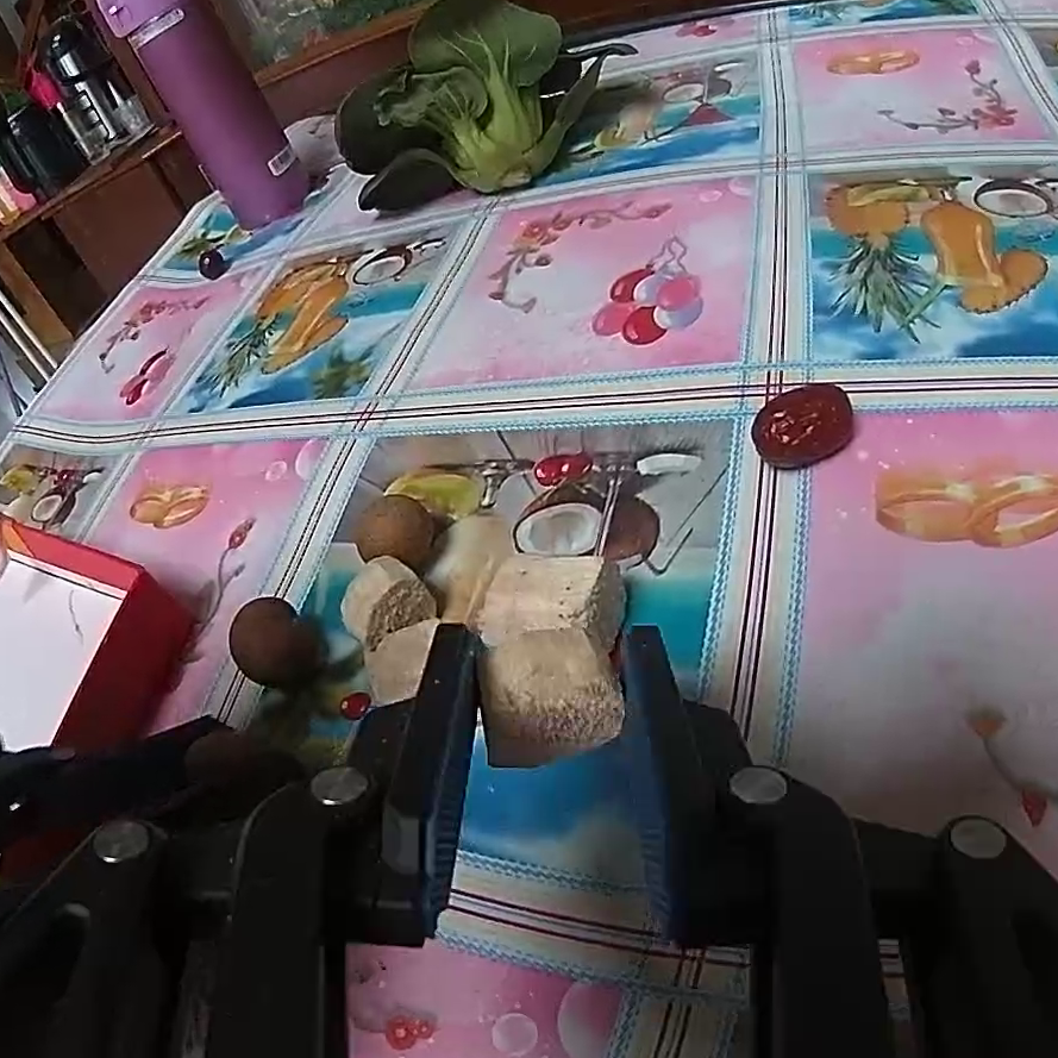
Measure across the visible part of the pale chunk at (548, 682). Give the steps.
True span ≈ 2.2 cm
Opposite edges: (542, 630), (558, 758)
Span in the image = √((558 - 542)² + (758 - 630)²) = 129 px
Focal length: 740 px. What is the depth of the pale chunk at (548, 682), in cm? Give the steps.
Distance from the camera = focal length × true span / span in the image = 740 × 2.2 / 129 = 12.6 cm
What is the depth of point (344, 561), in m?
0.221
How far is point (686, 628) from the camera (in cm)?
16.7
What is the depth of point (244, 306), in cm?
38.3
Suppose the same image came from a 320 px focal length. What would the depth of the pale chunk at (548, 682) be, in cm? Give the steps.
Distance from the camera = focal length × true span / span in the image = 320 × 2.2 / 129 = 5.5 cm
